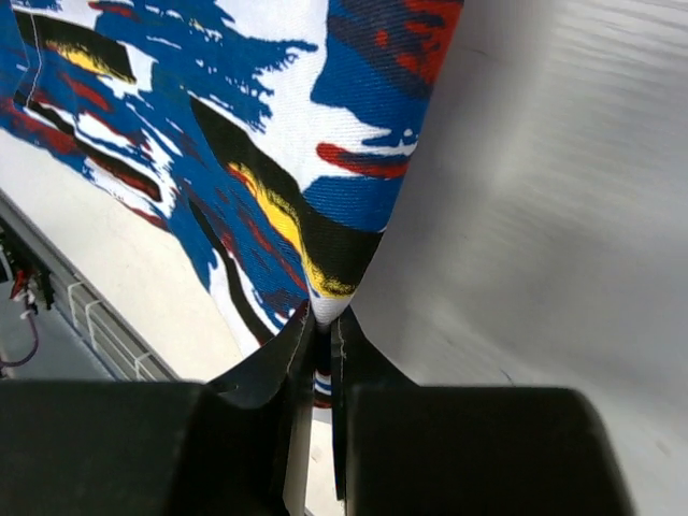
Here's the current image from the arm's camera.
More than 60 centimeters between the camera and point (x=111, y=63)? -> No.
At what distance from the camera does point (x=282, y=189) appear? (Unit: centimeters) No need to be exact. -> Approximately 15 centimeters.
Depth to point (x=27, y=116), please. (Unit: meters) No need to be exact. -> Approximately 0.35 meters.
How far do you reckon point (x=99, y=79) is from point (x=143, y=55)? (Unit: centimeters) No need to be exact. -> Approximately 6 centimeters.
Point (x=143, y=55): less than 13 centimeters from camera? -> No.
